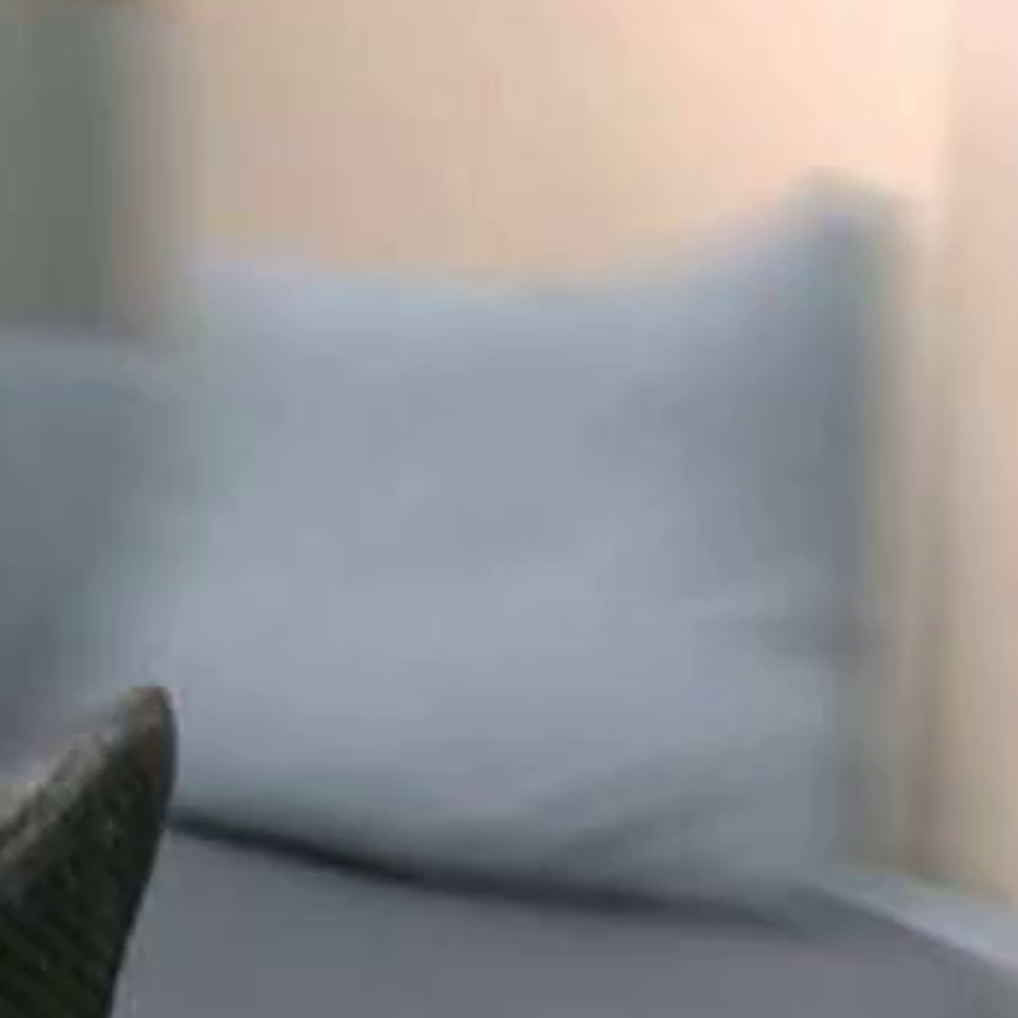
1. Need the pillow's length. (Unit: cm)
57.6 cm
